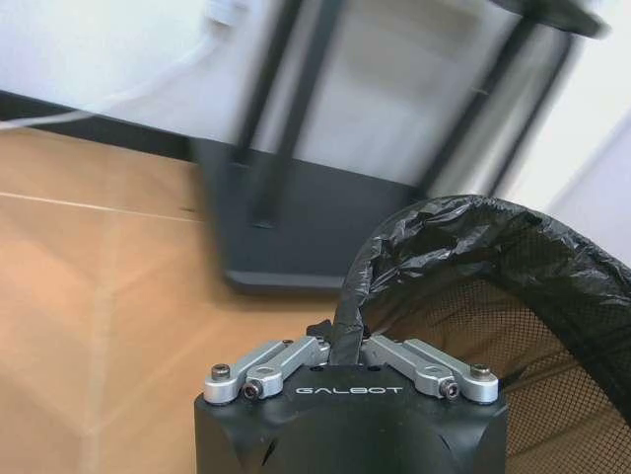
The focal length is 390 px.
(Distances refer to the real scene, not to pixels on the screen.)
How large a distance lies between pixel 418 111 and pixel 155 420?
914mm

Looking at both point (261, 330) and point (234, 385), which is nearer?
point (234, 385)

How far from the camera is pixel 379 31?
853 mm

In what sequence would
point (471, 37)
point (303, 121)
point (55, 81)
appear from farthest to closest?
point (471, 37) → point (55, 81) → point (303, 121)

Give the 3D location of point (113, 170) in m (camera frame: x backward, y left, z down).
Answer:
(-0.770, 0.405, -0.146)

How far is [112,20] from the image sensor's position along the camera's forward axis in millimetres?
695

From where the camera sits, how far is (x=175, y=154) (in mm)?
886

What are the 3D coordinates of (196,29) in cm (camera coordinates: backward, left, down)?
(-74.4, 23.2, -41.3)

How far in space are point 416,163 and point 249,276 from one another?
2.421 feet

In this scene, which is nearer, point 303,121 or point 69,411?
point 69,411

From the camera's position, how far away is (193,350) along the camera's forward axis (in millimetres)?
539

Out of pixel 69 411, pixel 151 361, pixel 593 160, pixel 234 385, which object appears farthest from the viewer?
pixel 593 160

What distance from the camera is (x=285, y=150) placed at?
61.8 centimetres

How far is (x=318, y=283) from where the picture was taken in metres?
0.628

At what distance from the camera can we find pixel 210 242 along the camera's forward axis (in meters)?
0.725

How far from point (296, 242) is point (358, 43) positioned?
49.0 centimetres

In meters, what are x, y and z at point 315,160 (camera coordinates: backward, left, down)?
(-1.023, 0.003, -0.218)

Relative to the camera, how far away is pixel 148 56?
750 mm

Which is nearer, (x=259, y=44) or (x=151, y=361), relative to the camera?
(x=151, y=361)

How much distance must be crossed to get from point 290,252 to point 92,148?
1.593 feet

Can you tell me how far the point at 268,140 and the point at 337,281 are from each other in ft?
1.484

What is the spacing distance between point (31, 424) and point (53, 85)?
0.627 m

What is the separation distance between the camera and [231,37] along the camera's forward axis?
0.771 metres
